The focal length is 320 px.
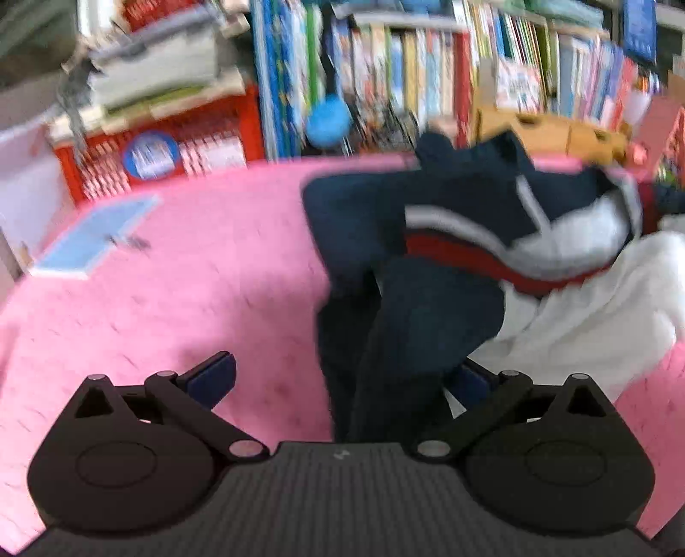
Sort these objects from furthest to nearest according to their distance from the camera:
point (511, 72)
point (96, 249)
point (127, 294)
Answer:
point (511, 72), point (96, 249), point (127, 294)

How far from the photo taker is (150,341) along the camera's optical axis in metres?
0.20

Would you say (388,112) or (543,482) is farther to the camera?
(388,112)

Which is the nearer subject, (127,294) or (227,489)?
(227,489)

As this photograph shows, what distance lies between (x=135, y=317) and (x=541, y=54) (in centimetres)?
80.2

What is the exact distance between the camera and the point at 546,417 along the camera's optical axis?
2.40 inches

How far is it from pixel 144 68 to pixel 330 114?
275 mm

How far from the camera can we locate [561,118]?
477 mm

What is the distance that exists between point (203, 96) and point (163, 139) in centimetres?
13.1

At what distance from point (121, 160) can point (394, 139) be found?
1.492ft

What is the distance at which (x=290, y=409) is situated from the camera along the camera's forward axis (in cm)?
16.0

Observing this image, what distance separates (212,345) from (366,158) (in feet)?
1.22

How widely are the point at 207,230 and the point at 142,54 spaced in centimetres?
29.1

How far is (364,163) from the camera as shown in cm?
44.4

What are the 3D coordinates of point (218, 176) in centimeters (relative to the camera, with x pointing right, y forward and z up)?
(-18.2, 43.0, 15.1)

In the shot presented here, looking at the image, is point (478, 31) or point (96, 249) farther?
point (478, 31)

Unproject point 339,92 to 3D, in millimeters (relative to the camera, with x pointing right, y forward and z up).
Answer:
(-4, 442, 292)

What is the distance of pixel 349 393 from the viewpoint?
15.8cm

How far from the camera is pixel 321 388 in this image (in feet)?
0.56

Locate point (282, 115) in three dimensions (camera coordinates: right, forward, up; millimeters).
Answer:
(-88, 428, 244)

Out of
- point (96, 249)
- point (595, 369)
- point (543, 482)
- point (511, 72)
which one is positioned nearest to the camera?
point (543, 482)

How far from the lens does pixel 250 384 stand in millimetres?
173

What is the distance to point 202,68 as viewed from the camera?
299mm
